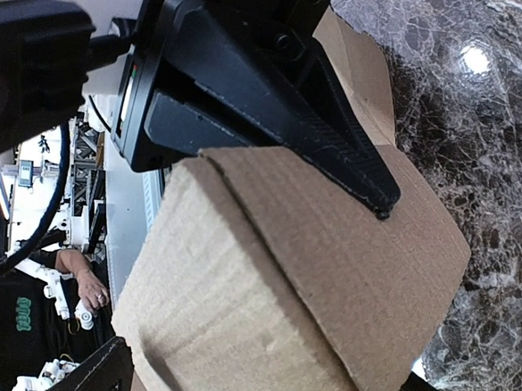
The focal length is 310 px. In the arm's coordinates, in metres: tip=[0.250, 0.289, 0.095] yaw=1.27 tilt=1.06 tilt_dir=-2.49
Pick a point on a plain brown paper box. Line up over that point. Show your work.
Plain brown paper box: at (271, 300)
Spot straight below the gripper: (245, 357)
Error right in the image ≈ 0.041 m
Error up in the image ≈ 0.032 m
Image right, in the arm's axes = (cos(yaw), sin(yaw)) = (cos(1.27), sin(1.27)) = (0.296, 0.955)
Image up, in the arm's axes = (-sin(yaw), cos(yaw)) = (-0.955, 0.296)
Move = error right * image right + error up * image up = 0.041 * (0.296, 0.955) + 0.032 * (-0.955, 0.296) = (-0.018, 0.049) m
Target = tip + move = (0.250, 0.289) + (-0.018, 0.049) = (0.232, 0.338) m
Length of the move = sqrt((-0.018)^2 + 0.049^2) = 0.052 m
Lined up before the move (within 0.02 m)? 0.052 >= 0.02, so no
